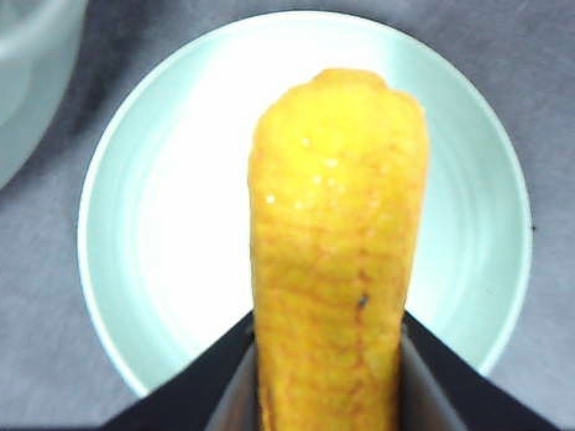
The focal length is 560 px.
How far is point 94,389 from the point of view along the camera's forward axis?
0.272m

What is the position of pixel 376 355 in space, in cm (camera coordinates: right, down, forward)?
(1.7, 2.6, 10.3)

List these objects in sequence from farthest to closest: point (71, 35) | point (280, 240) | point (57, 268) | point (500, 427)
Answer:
point (57, 268) > point (71, 35) > point (280, 240) > point (500, 427)

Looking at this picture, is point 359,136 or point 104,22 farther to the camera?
point 104,22

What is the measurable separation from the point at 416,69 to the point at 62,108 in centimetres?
16.4

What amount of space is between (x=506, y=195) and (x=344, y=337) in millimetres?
183

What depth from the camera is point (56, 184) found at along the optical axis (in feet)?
0.882

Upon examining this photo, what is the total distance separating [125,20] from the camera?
0.267 meters

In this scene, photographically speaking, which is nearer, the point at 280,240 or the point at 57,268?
the point at 280,240

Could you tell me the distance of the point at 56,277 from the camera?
270 millimetres

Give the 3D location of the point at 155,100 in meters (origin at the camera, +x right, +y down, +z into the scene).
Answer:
(-0.057, -0.050, 0.246)

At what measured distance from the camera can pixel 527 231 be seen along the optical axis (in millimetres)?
250

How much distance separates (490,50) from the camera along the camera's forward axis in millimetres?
273

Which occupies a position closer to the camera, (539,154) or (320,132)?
(320,132)

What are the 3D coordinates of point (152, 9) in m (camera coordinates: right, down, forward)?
(-0.063, -0.097, 0.267)

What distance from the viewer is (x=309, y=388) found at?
10.2 centimetres

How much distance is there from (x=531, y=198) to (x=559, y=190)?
0.051 feet

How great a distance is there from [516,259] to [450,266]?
0.031 metres

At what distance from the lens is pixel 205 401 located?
8.8 centimetres

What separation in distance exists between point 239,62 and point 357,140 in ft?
0.548

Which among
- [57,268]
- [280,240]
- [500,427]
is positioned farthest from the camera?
[57,268]

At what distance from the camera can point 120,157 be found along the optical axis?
0.247 metres

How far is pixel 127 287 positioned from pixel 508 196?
0.180 m
